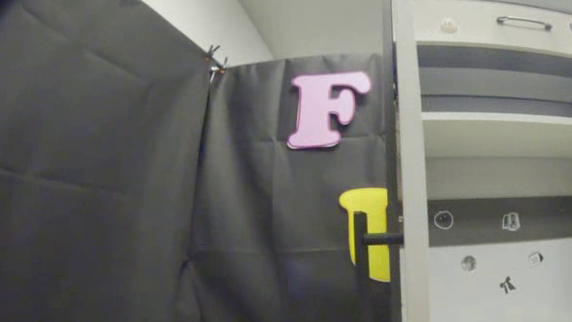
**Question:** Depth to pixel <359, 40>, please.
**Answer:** 101.0 inches

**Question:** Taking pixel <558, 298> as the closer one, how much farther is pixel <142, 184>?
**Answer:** 16.7 inches

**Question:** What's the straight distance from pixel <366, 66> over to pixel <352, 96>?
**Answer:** 6.3 inches

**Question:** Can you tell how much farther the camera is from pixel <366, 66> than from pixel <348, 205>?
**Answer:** 5.7 inches

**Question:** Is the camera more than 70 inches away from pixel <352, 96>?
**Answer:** nope

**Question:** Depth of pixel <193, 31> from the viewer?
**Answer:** 63.6 inches

